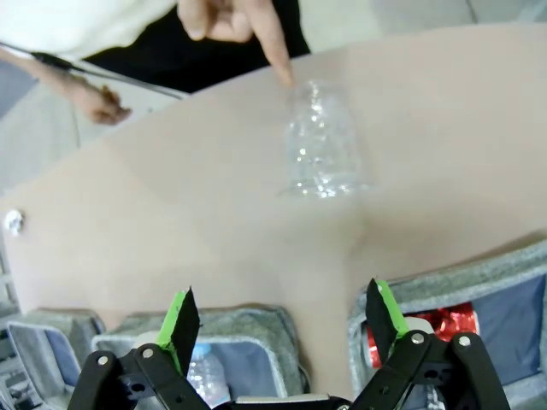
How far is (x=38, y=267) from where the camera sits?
66.7 cm

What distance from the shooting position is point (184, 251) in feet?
1.474

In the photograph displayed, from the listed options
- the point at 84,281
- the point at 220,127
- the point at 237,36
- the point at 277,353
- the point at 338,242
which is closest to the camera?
the point at 237,36

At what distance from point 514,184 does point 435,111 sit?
123mm

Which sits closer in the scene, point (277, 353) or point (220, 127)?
point (277, 353)

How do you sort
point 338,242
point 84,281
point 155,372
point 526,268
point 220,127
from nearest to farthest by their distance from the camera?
1. point 155,372
2. point 526,268
3. point 338,242
4. point 220,127
5. point 84,281

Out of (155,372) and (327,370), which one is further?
(327,370)

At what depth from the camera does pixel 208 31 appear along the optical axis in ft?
0.872

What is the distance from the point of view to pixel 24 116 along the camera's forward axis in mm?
2114

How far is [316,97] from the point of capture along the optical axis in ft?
1.133

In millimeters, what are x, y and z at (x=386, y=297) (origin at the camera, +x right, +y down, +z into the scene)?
(49, 35, 122)

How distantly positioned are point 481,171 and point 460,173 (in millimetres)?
26

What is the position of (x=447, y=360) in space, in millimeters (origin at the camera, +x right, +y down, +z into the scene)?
(60, 50, 86)

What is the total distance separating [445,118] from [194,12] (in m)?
0.277

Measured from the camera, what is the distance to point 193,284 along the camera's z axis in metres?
0.451

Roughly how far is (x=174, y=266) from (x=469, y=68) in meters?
0.480

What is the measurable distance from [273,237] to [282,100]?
169mm

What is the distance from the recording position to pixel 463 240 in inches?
11.91

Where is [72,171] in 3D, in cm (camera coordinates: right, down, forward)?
(-39.9, -8.7, 54.1)

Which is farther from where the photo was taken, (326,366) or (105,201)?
(105,201)

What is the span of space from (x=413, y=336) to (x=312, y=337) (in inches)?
12.41

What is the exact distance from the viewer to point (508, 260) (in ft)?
0.732

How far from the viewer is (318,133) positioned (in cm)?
35.1
